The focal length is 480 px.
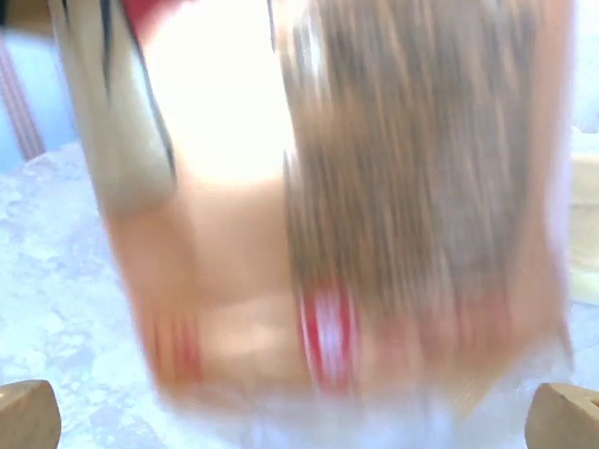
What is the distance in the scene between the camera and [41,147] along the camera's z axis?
716 millimetres

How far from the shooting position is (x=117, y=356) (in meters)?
0.420

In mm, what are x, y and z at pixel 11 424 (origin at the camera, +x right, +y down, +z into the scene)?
(-49, 34, 79)

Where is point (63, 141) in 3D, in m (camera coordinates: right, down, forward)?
(-0.373, -0.131, 0.740)

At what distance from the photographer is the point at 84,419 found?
1.231 feet

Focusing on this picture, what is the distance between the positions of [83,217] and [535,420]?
559 millimetres

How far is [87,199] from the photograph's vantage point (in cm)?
58.4

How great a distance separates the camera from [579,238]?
180 mm

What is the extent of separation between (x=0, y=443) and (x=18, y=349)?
16.02 inches

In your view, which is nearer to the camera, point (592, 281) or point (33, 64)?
point (592, 281)

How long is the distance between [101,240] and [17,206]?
13.0 centimetres

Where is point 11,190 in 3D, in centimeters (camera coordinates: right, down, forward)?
(-36.4, -4.3, 58.8)

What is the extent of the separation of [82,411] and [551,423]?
1.273ft

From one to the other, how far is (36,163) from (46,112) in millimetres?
107

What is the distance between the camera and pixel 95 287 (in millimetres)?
479

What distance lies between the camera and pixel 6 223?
1.779 ft

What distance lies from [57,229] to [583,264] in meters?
0.527

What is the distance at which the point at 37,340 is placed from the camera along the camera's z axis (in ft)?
1.404

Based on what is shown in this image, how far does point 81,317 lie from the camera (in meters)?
0.451
